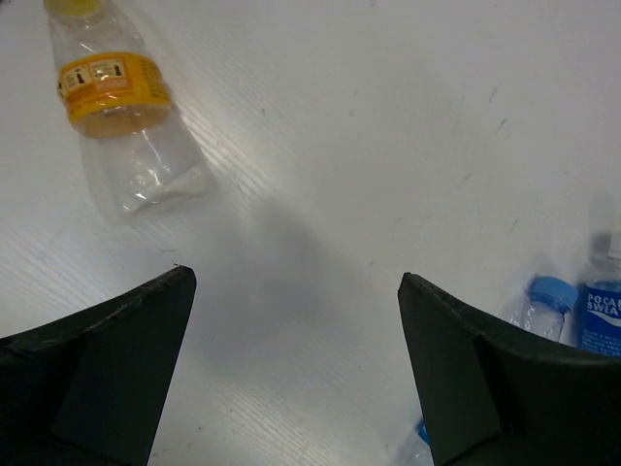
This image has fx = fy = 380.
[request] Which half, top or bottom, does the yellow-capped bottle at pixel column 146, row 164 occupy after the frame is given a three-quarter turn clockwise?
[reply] Bottom.
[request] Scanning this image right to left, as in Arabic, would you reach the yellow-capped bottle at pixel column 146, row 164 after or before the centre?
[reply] After.
